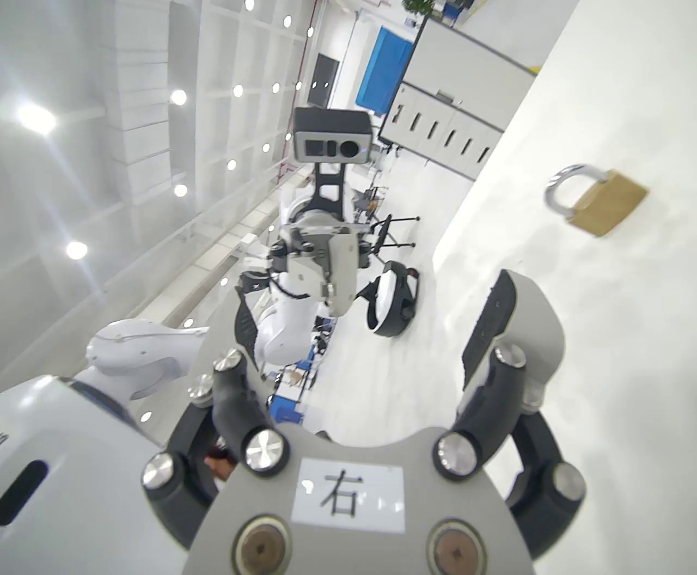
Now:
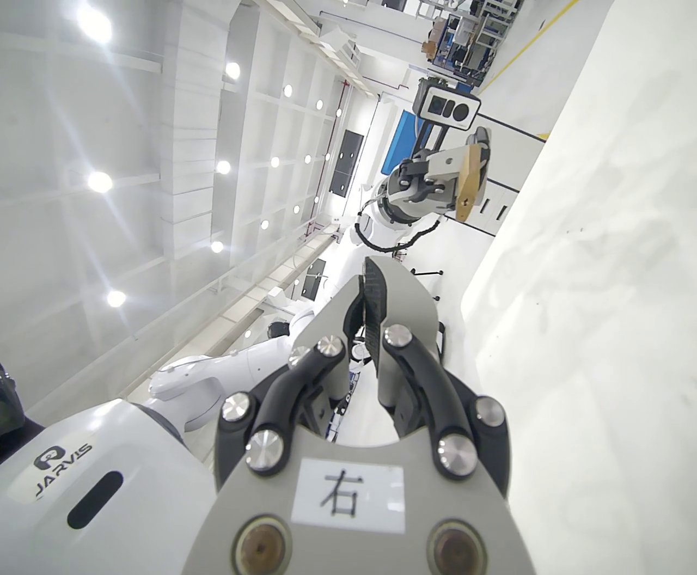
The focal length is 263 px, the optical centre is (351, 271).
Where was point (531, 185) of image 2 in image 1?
[523, 116]
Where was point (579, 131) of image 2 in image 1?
[588, 45]
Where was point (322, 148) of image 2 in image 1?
[292, 76]
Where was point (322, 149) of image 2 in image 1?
[292, 76]
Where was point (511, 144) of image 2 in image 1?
[498, 75]
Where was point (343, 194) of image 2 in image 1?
hidden
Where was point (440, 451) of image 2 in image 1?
on the gripper
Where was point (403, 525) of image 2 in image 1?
on the gripper
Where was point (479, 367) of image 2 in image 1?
[445, 329]
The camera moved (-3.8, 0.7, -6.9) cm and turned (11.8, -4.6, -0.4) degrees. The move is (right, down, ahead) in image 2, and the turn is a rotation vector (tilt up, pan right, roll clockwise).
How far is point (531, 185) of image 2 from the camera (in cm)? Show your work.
Match in image 1: (523, 116)
Lens distortion: small
Corrected for the turn = (523, 116) rotated by (-11.8, 4.6, 0.4) degrees = (537, 177)
Parallax in y = 177 - 185 = -8 px, too small to triangulate
Depth by eye ≈ 44.4 cm
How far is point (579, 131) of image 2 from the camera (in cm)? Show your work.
Match in image 1: (588, 45)
Lens distortion: too large to triangulate
Depth by eye ≈ 35.0 cm
